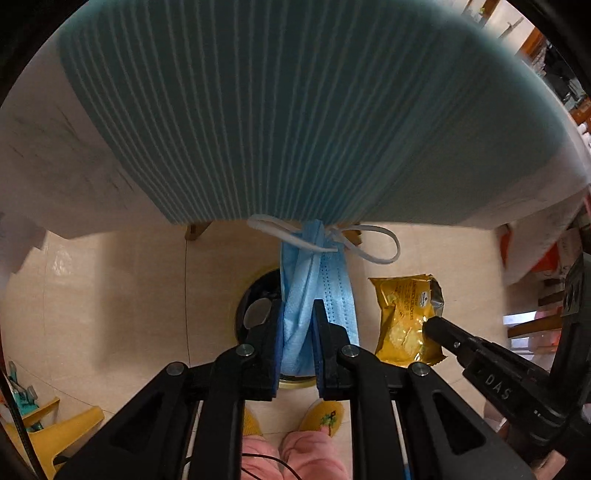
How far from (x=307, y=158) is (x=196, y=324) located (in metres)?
0.619

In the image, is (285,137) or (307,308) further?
(307,308)

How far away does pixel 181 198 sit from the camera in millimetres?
106

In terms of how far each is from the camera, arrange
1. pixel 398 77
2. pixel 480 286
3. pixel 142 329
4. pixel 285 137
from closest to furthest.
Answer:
1. pixel 398 77
2. pixel 285 137
3. pixel 142 329
4. pixel 480 286

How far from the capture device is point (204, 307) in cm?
59.4

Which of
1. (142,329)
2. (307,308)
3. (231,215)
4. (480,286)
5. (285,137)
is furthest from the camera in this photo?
(480,286)

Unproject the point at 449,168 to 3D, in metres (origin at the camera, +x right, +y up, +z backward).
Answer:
(0.076, 0.040, -0.087)

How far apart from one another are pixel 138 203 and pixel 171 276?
0.584 meters

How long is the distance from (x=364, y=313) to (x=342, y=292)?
22.98 inches

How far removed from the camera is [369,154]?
0.083 m

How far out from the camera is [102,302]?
1.778 feet

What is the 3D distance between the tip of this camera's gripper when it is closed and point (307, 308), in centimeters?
3.3

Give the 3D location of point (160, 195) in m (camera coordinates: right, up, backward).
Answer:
(-0.068, 0.028, -0.099)

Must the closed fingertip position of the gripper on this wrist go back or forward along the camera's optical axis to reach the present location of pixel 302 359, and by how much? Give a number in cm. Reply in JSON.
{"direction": "back", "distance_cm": 3.0}

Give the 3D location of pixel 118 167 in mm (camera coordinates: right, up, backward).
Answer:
(-75, 35, -71)

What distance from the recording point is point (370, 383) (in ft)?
0.189

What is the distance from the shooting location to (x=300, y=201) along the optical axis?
0.118 metres

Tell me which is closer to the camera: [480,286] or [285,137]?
[285,137]

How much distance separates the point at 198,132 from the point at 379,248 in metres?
0.704

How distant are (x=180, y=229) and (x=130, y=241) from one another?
194 millimetres

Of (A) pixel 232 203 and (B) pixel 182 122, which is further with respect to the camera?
(A) pixel 232 203

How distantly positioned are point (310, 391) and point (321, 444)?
177 mm

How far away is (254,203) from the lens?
0.119m

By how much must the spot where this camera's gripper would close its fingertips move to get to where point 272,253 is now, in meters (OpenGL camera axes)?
(-0.063, 0.024, -0.525)

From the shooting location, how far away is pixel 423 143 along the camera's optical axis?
0.241ft

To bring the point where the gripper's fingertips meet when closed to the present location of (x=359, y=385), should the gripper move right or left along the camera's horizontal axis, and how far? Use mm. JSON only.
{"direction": "right", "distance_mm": 20}

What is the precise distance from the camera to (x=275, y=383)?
0.213ft
